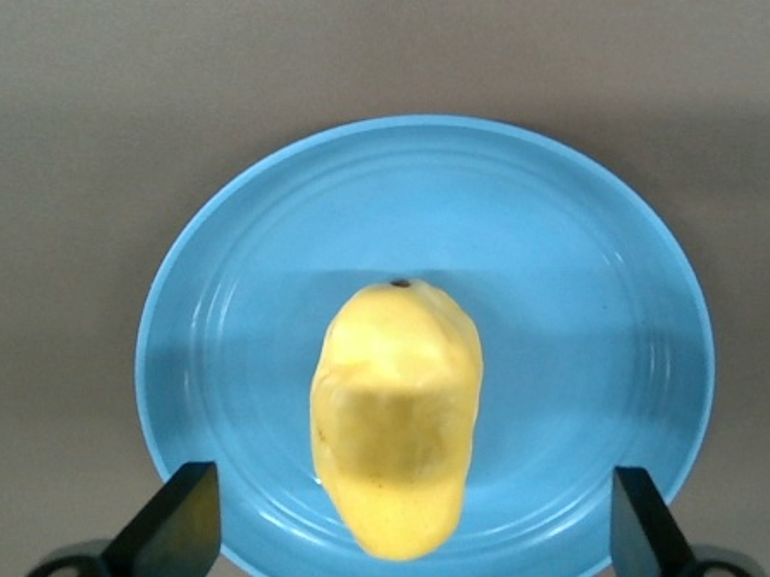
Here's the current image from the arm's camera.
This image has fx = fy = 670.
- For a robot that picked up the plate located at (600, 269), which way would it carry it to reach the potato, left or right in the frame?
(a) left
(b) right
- a
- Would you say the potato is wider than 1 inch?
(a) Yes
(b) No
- a
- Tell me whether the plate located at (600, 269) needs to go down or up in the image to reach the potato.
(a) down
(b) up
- a
